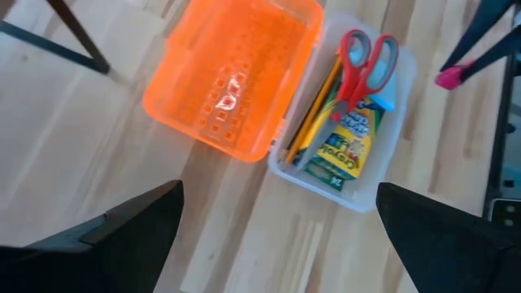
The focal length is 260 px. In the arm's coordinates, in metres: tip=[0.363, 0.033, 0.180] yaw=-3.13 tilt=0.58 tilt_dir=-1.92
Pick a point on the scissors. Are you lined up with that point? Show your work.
Scissors: pixel (363, 60)
Going straight down, the gripper lands at: (233, 198)
Error right in the image ≈ 0.141 m
Error up in the image ≈ 0.156 m
Image right, in the arm's axes = (cos(yaw), sin(yaw)) = (cos(-3.13), sin(-3.13)) = (-1.000, -0.012)
Image up, in the arm's axes = (-sin(yaw), cos(yaw)) = (0.012, -1.000)
Move = error right × image right + error up × image up = 0.141 × (-1.000, -0.012) + 0.156 × (0.012, -1.000) = (-0.139, -0.158) m
New position = tip + move = (0.363, 0.033) + (-0.139, -0.158) = (0.224, -0.125) m
Length of the move = √((-0.139)² + (-0.158)²) = 0.210 m
Lined up (within 0.02 m)? 0.210 ≥ 0.02, so no
